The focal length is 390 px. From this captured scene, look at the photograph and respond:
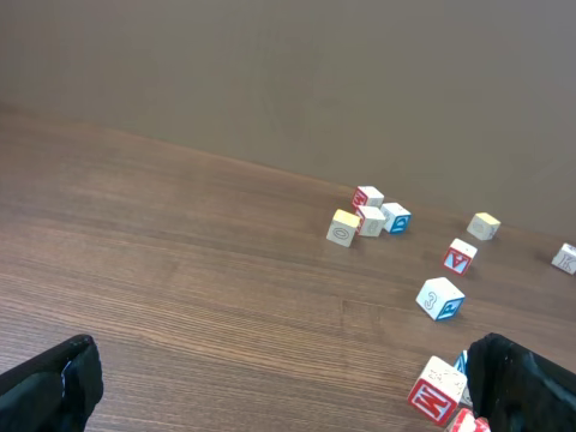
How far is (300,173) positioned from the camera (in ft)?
2.058

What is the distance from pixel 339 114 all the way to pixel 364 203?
140mm

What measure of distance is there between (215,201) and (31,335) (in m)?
0.258

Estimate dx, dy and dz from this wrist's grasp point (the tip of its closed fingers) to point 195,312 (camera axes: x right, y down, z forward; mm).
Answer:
(-78, 47, 233)

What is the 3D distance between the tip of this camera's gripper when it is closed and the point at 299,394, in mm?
214

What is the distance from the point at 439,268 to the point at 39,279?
0.429 meters

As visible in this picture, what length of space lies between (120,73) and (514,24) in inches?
21.55

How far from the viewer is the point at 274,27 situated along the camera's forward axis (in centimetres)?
52.5

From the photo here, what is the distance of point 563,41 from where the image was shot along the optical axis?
0.517 m

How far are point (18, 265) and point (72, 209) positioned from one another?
0.315 feet

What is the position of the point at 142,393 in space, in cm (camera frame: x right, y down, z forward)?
(-9.7, 11.7, 25.7)

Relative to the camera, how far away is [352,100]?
1.862 ft

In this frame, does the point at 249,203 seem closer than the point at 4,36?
Yes

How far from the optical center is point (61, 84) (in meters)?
0.574

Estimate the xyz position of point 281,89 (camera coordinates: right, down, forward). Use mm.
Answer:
(-9, -183, 564)

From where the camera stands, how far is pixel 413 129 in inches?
23.02

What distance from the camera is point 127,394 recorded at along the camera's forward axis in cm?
25.4

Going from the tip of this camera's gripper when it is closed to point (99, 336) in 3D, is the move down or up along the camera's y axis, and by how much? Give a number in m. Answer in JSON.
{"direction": "down", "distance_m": 0.055}

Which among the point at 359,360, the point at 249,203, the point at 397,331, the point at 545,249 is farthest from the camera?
the point at 545,249

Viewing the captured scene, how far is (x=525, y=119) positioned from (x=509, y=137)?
3.2cm

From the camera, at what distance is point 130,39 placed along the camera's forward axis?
0.540 metres

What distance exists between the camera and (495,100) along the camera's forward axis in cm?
55.9

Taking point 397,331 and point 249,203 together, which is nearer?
point 397,331

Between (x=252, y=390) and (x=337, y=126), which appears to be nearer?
(x=252, y=390)

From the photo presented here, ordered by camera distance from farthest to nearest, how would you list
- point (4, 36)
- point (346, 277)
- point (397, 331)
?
point (4, 36) → point (346, 277) → point (397, 331)

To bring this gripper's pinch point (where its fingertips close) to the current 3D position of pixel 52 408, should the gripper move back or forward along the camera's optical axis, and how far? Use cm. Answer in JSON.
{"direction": "back", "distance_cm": 1.7}

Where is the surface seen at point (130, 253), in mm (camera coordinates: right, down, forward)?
(-150, 36, 370)
